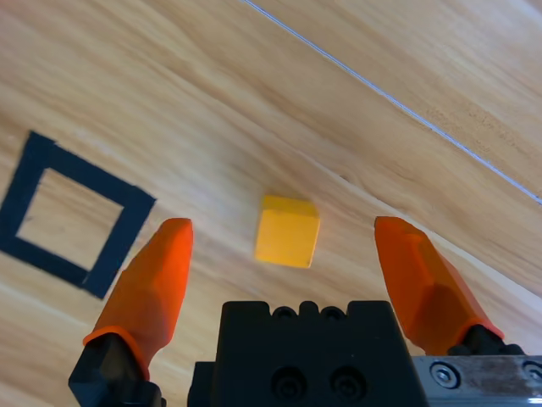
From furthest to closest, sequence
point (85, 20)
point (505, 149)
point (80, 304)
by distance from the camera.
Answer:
point (80, 304) → point (505, 149) → point (85, 20)

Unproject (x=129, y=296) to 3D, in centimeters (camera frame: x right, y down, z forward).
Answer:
(-4.1, 2.5, 9.6)

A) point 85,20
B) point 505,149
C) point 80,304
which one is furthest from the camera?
point 80,304

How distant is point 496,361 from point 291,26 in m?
0.22

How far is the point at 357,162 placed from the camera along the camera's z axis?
25.1cm

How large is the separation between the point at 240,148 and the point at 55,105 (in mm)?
135

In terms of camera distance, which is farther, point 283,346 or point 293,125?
point 293,125

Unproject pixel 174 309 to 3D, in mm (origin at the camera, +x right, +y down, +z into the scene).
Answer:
(-34, 35, 117)

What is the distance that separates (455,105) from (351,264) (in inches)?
5.65

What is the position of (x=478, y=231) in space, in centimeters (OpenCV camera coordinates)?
(16.9, 1.7, 26.8)

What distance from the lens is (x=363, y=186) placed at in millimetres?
256

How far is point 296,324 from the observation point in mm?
77

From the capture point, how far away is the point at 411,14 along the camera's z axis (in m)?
0.23

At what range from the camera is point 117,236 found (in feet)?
0.86

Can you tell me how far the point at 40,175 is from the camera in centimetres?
24.8

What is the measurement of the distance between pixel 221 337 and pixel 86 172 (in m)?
0.22

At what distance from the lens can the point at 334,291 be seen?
10.99 inches

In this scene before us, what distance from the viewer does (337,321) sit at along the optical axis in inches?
3.07

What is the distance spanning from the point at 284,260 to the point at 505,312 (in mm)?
213

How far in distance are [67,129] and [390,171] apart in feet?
0.80

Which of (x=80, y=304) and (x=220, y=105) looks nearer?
(x=220, y=105)

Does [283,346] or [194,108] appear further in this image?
[194,108]

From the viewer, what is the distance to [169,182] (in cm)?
25.2
